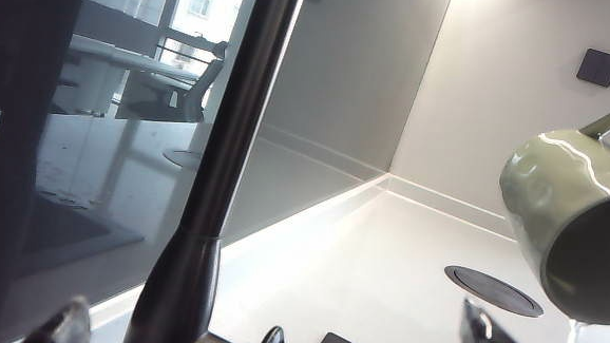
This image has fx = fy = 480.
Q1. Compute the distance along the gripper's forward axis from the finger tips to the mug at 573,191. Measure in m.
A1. 0.159 m

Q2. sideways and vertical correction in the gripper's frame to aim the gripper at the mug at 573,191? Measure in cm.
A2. 15.3 cm right, 8.7 cm down

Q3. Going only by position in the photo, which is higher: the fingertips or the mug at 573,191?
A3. the mug at 573,191

